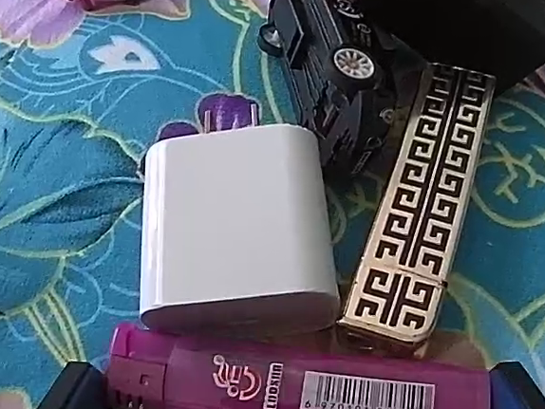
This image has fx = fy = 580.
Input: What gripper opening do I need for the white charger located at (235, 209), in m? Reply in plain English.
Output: In reality, the white charger located at (235, 209) is 0.040 m wide.
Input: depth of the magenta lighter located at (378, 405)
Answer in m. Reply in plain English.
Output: The z-distance from the camera to the magenta lighter located at (378, 405) is 0.112 m.
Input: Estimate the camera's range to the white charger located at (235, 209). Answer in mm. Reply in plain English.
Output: The white charger located at (235, 209) has a depth from the camera of 123 mm.
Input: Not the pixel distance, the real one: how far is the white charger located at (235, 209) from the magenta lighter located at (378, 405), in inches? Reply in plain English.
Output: Measured in 3D, the distance from the white charger located at (235, 209) to the magenta lighter located at (378, 405) is 2.0 in.
